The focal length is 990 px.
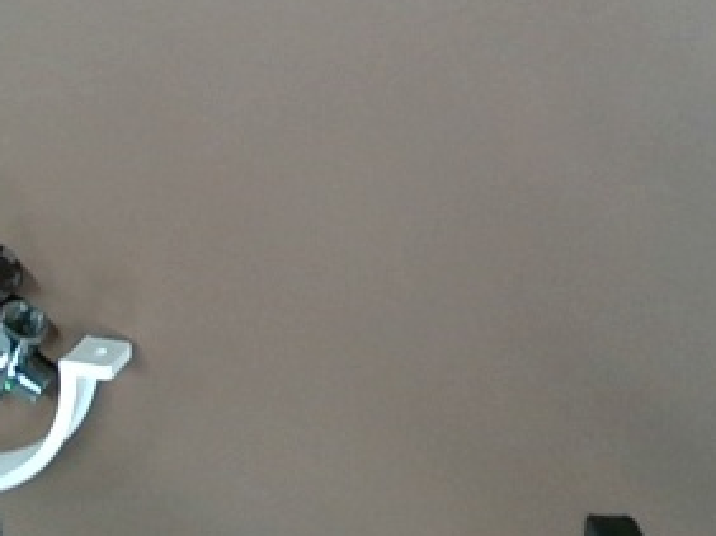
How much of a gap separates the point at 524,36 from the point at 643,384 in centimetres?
16.3

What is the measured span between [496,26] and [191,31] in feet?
0.411

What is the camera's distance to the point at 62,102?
42.6 centimetres

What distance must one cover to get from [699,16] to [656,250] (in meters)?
0.098

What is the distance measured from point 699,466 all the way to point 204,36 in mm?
288

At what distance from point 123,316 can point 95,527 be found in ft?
0.429

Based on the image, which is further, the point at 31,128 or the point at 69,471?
the point at 69,471

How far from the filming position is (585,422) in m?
0.449

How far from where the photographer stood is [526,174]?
40.4 cm

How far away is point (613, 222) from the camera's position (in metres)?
0.407

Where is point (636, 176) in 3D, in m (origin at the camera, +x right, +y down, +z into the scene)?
(0.112, -0.037, 0.397)

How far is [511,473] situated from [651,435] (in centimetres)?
6.7

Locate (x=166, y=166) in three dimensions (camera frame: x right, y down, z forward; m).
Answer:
(-0.084, -0.045, 0.430)

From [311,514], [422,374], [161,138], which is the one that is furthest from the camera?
[311,514]

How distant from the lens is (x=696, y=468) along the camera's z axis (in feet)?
1.475

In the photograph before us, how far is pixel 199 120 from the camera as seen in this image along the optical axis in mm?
419

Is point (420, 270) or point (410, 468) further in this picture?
point (410, 468)

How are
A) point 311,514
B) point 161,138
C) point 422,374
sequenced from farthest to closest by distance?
point 311,514 > point 422,374 > point 161,138

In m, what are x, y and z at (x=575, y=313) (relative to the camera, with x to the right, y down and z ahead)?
(0.093, 0.019, 0.427)

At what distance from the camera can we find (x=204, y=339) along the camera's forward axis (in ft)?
1.526

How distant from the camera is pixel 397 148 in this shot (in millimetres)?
409

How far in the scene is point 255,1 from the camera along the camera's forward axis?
1.288 feet

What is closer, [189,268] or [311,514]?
[189,268]
